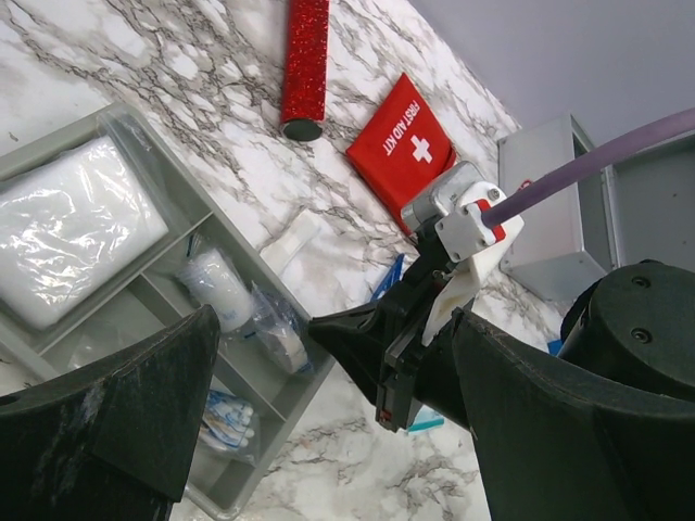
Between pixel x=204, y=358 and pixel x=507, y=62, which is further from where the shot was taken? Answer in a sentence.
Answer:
My answer is pixel x=507, y=62.
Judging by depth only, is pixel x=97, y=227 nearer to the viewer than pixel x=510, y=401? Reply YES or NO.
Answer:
NO
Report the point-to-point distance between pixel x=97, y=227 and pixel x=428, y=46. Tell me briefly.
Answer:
Looks like 564 mm.
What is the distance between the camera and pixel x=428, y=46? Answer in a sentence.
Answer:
The camera is 635 mm from pixel x=428, y=46.
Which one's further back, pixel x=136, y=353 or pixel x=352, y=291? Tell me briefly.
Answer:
Pixel x=352, y=291.
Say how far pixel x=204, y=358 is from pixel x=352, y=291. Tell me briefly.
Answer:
Roughly 284 mm in a straight line.
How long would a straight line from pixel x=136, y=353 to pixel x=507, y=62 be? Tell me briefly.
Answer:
Approximately 778 mm.
